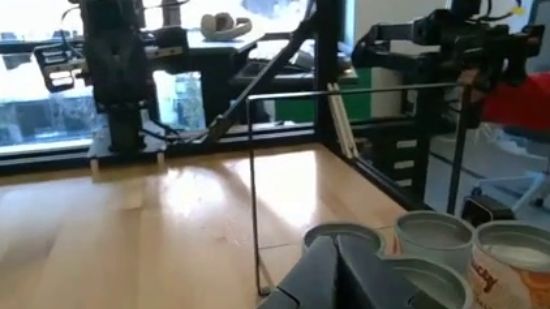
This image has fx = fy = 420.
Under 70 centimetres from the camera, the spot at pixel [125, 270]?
Yes
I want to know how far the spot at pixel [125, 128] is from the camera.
73.3 centimetres
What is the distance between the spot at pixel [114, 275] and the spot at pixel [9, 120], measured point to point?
285.3 centimetres
